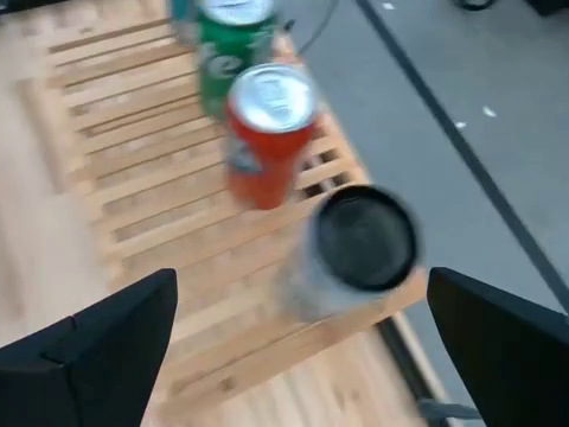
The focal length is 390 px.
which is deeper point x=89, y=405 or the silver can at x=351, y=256 silver can at x=351, y=256
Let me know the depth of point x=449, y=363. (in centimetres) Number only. 126.8
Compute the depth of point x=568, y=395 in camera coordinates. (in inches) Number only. 2.5
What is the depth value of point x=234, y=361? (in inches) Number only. 11.9
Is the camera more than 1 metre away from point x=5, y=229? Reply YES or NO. NO
